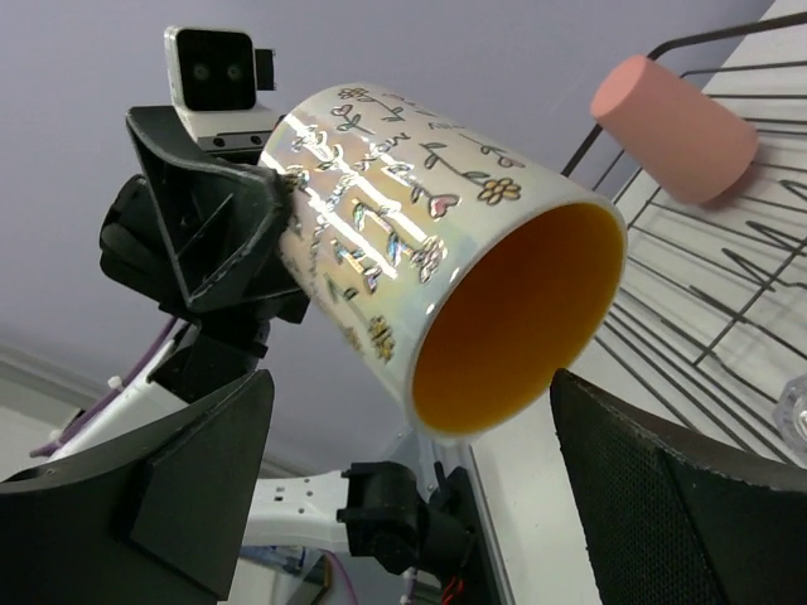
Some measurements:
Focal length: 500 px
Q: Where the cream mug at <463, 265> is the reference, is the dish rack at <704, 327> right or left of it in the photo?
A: Right
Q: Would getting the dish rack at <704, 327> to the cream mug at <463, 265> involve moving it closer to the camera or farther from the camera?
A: Closer
